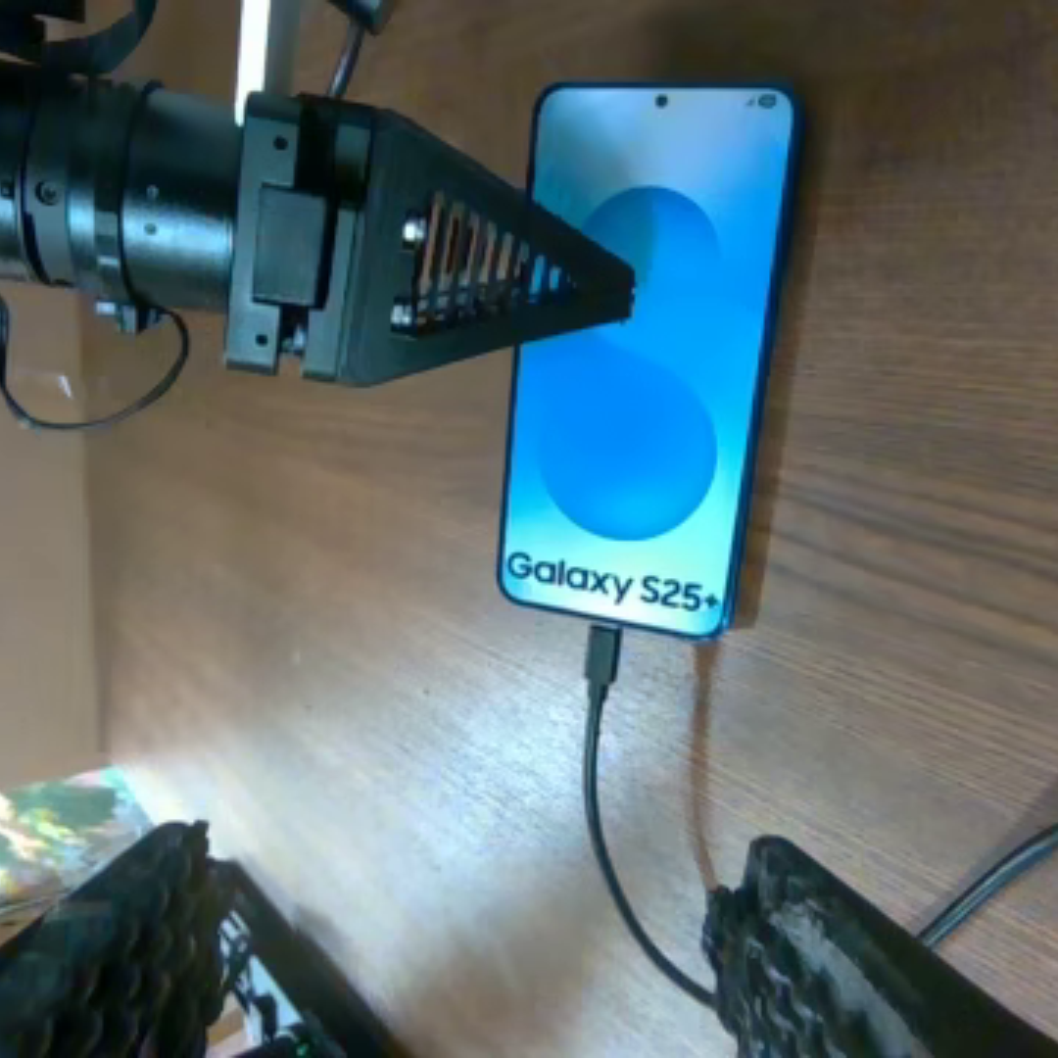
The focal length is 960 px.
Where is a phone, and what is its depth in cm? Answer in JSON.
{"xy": [668, 160], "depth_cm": 27.3}
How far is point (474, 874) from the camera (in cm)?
42.6
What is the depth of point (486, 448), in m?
0.388
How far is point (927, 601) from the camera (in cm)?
24.2
